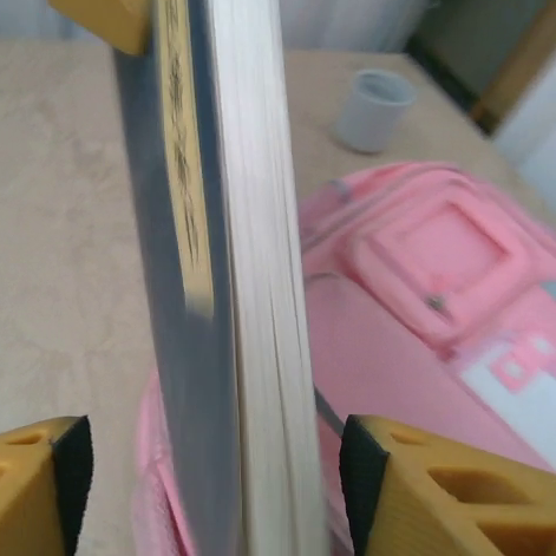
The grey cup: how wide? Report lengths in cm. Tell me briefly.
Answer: 6.7 cm wide.
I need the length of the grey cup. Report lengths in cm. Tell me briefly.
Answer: I make the grey cup about 9.6 cm.
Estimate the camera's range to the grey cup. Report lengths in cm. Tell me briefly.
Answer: 52.0 cm, roughly.
